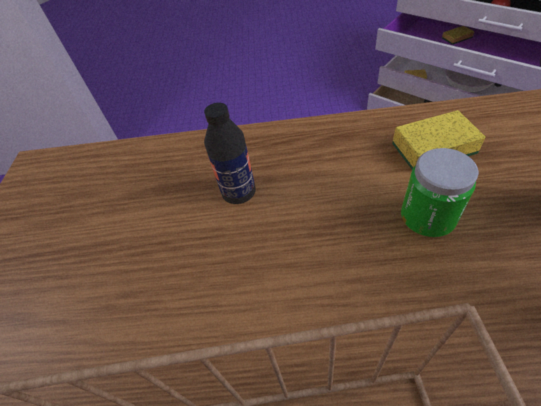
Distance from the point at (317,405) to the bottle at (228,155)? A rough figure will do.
0.31 metres
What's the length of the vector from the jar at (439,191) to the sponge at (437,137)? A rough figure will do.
0.17 metres
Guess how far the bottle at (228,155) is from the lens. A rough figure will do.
0.47 metres
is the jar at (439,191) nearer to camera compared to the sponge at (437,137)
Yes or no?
yes
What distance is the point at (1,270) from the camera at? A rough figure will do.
0.52 metres
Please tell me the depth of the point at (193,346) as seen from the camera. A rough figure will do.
0.42 metres
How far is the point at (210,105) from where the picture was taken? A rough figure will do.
0.45 metres
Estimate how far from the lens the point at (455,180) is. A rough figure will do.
0.40 metres
